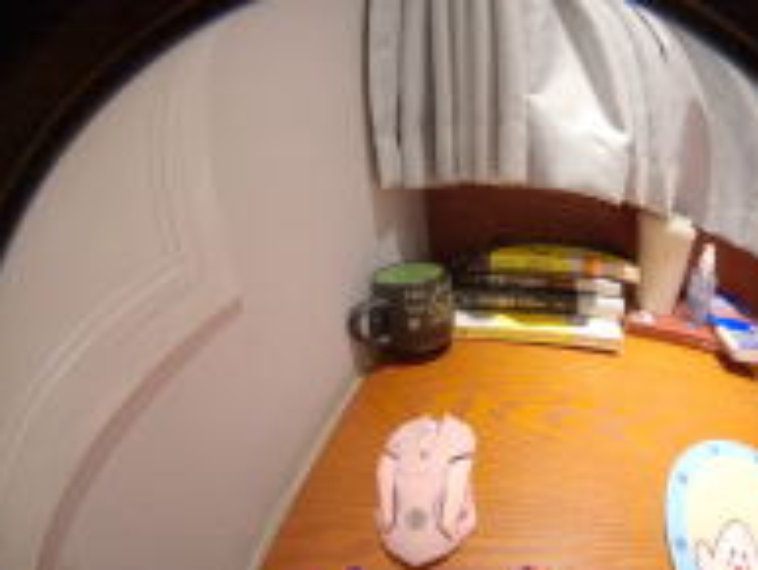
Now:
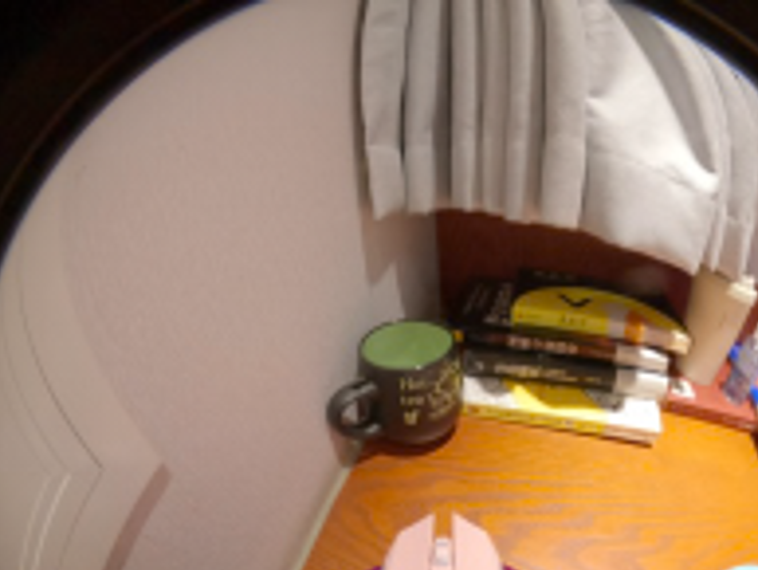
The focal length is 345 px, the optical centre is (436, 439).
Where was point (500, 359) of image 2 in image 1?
[483, 294]
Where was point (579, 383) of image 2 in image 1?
[549, 308]
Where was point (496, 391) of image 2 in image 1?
[481, 318]
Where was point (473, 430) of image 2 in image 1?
[464, 347]
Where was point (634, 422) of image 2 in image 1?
[598, 333]
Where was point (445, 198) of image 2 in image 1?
[432, 177]
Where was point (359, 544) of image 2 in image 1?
[371, 422]
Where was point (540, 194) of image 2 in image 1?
[498, 162]
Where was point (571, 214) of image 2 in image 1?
[520, 172]
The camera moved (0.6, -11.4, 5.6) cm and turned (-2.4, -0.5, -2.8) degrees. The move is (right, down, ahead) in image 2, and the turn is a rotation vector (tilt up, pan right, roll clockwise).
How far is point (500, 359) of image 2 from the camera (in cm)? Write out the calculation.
Same point in image 1: (483, 294)
Lens distortion: too large to triangulate
Depth ≈ 33.5 cm
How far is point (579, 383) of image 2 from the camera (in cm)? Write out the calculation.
Same point in image 1: (549, 308)
Lens distortion: too large to triangulate
Depth ≈ 32.4 cm
